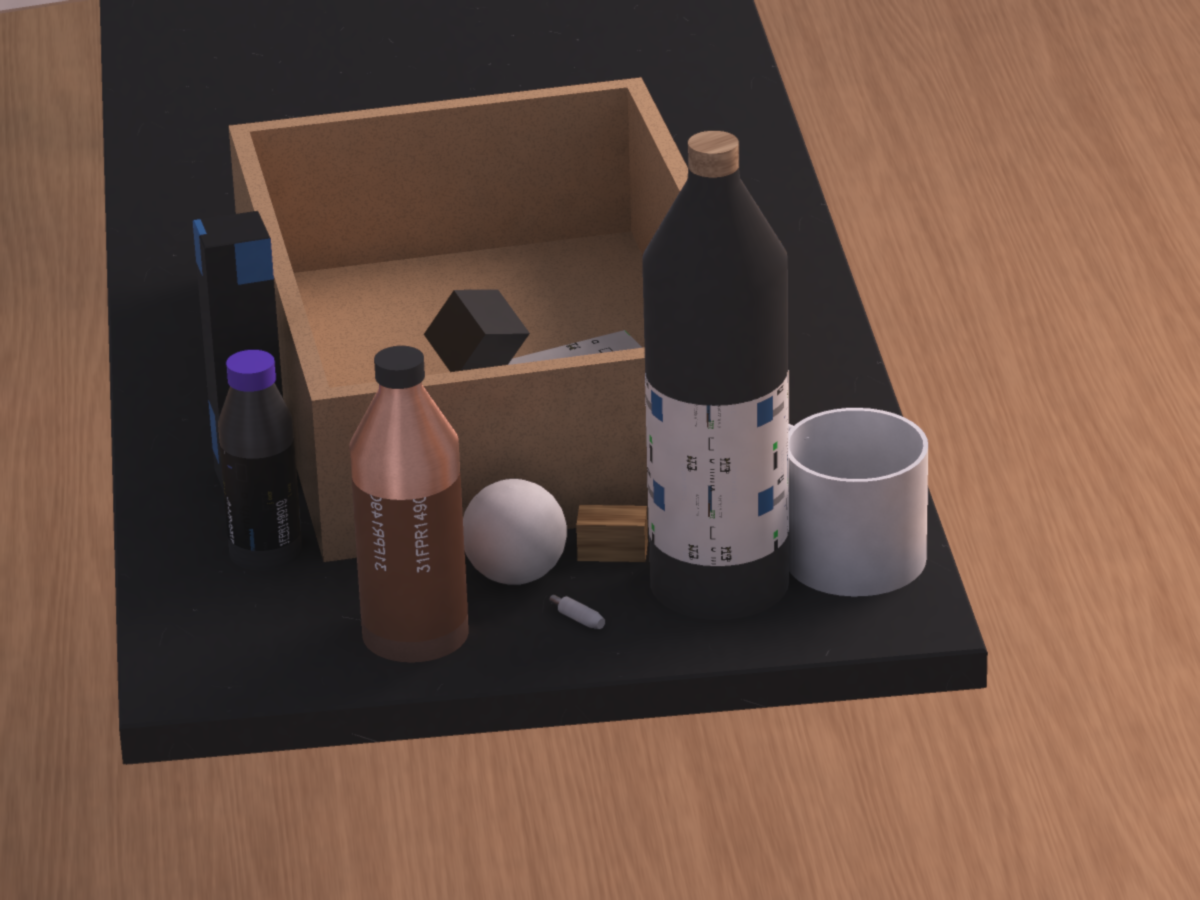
estimated 3D distance, the spot at pixel x=702, y=337 to the spot at pixel x=1039, y=771: 1.36 m
the plug seen at x=578, y=612 depth estimate: 2.54 m
Euclidean distance the mug seen at x=857, y=501 to the block seen at x=476, y=331: 0.33 m
the block seen at x=476, y=331 distance to camera: 2.71 m
the bottle seen at x=408, y=517 depth value: 2.46 m
camera-nearest of the mug seen at x=857, y=501 and the spot at pixel x=1039, y=771: The mug seen at x=857, y=501
camera-to-spot at pixel x=702, y=337 distance: 2.44 m
distance camera to the spot at pixel x=724, y=613: 2.54 m
